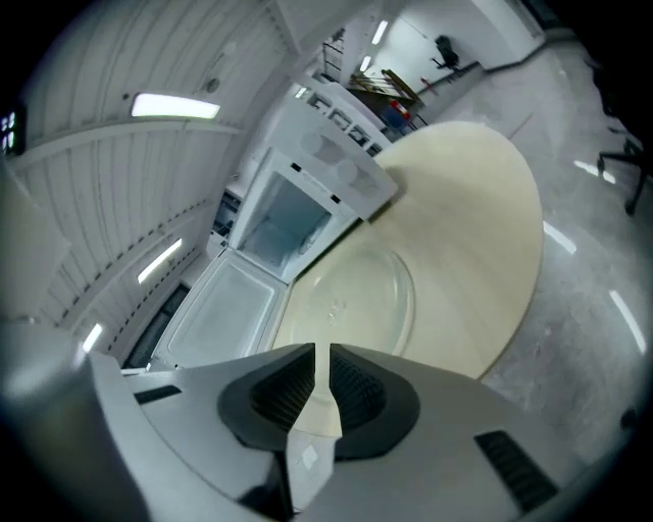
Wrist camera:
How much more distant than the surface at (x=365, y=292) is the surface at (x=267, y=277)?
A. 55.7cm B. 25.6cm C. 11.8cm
B
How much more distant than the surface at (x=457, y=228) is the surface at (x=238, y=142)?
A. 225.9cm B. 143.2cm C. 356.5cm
A
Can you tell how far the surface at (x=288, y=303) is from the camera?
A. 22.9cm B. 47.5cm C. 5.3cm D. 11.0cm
B
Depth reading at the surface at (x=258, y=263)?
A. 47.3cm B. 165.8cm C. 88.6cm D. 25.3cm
A
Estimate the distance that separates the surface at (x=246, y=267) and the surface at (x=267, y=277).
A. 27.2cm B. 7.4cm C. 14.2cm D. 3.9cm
B
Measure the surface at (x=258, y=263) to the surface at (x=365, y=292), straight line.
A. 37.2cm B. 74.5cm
A
